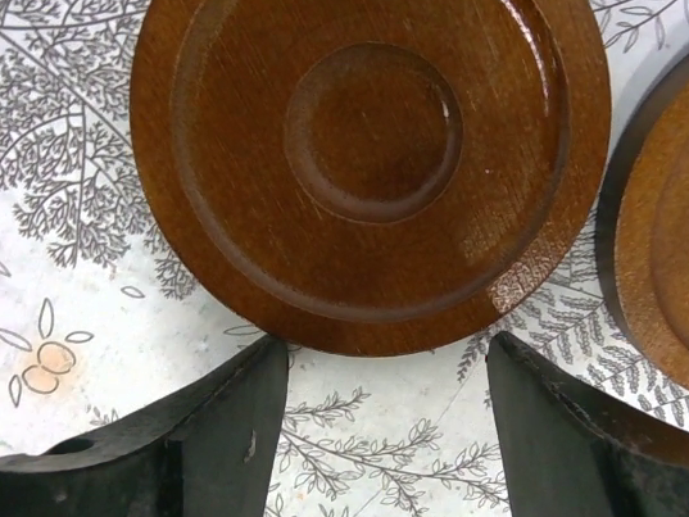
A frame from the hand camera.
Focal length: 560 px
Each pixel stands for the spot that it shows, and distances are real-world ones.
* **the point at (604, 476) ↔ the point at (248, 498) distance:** 7 cm
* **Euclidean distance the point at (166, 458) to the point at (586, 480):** 6 cm
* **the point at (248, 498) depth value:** 11 cm
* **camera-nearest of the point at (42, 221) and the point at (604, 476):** The point at (604, 476)
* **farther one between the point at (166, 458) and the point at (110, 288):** The point at (110, 288)
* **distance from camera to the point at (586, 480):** 7 cm
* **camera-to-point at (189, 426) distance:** 9 cm
